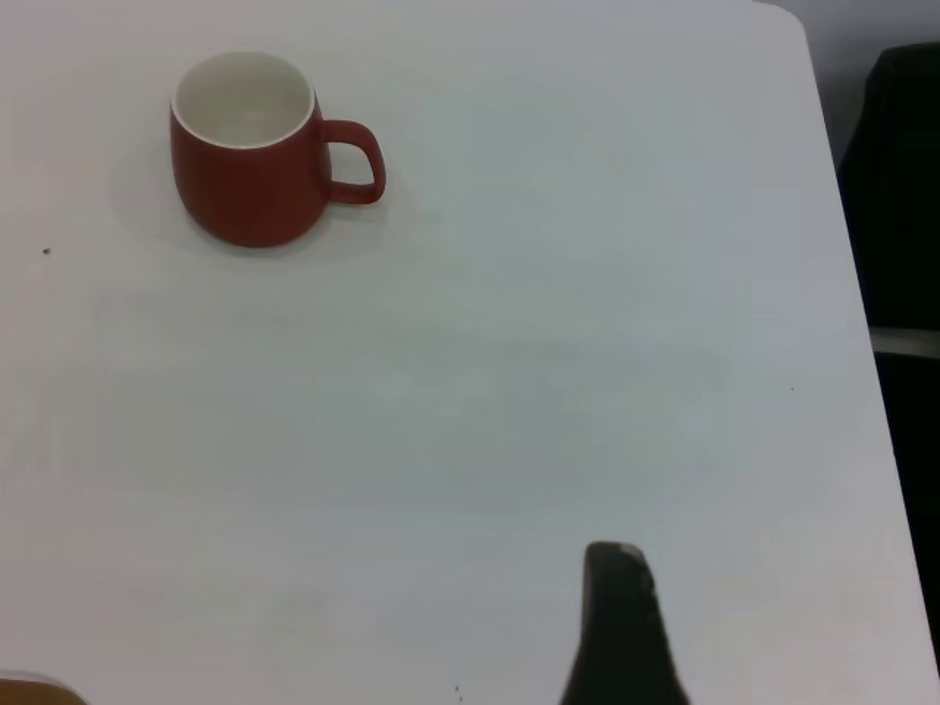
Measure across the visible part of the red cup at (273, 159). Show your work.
Physical span ≈ 11.4 cm
Endpoints: (225, 54), (306, 230)
Span in pixels = √((306 − 225)² + (230 − 54)²) = 194 px
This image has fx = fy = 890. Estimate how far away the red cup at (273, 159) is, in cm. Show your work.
Depth = focal length × physical span / span in pixels = 890 × 11.4 / 194 = 52.3 cm
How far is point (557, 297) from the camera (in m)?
0.56
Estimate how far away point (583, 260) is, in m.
0.58
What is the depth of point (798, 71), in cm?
68.1
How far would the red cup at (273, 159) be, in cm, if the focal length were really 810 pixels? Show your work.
Depth = focal length × physical span / span in pixels = 810 × 11.4 / 194 = 47.6 cm
